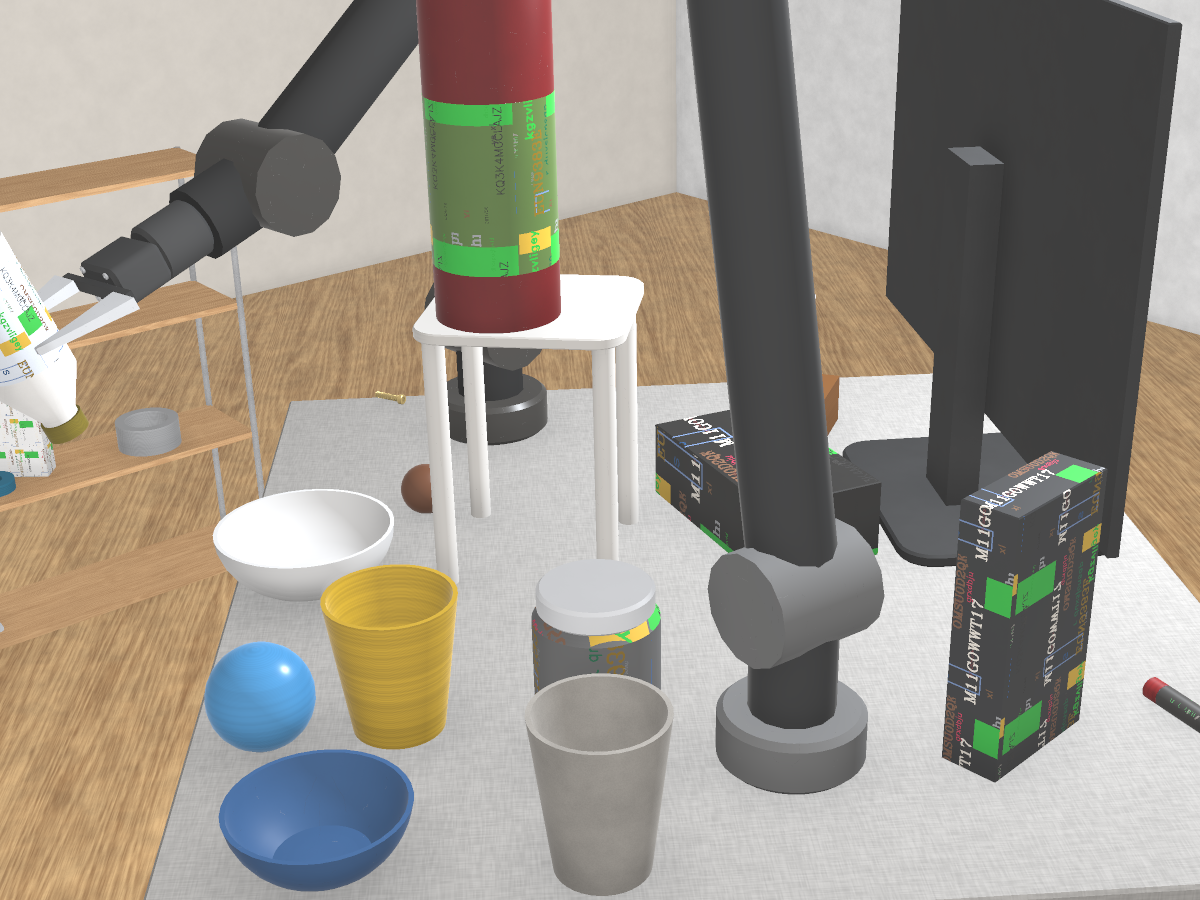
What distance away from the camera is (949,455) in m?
1.258

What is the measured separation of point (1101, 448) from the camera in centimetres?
102.6

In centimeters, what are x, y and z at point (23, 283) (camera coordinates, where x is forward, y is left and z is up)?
(109.3, 38.7, 11.2)

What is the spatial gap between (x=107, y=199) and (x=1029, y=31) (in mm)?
3424

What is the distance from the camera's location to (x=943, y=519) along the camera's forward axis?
4.111 feet

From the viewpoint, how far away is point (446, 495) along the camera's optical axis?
116.3 cm

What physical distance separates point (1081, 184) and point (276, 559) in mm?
631

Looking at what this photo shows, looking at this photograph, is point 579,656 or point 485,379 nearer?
point 579,656

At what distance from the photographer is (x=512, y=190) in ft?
3.508

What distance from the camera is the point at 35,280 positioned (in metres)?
4.085

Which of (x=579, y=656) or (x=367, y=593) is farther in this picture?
(x=367, y=593)

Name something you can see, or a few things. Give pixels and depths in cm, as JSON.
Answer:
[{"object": "cup", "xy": [600, 787], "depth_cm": 83.0}]

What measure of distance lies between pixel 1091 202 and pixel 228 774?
63.6 cm

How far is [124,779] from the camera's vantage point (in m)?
2.383

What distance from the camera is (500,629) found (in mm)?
1132

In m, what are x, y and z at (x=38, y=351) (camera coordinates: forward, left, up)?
(1.100, 0.379, 0.066)

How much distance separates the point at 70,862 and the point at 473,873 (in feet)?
4.942

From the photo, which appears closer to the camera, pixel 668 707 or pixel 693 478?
pixel 668 707
